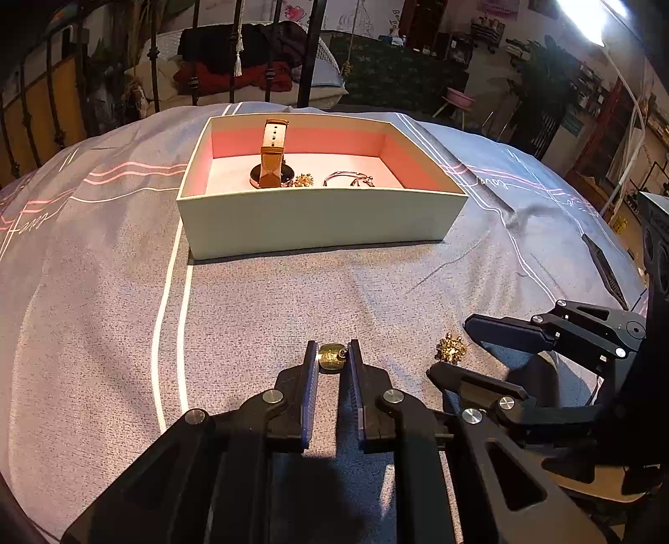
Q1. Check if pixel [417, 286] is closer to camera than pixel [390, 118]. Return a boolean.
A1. true

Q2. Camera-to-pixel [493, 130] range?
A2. about 209.8 centimeters

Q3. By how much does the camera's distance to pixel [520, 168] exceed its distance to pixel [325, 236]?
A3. about 24.7 centimeters

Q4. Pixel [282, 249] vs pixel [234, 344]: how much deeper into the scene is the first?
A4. about 4.5 centimeters

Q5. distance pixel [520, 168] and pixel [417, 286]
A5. about 50.2 centimeters

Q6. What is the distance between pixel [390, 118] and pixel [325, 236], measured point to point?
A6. about 35.7 centimeters

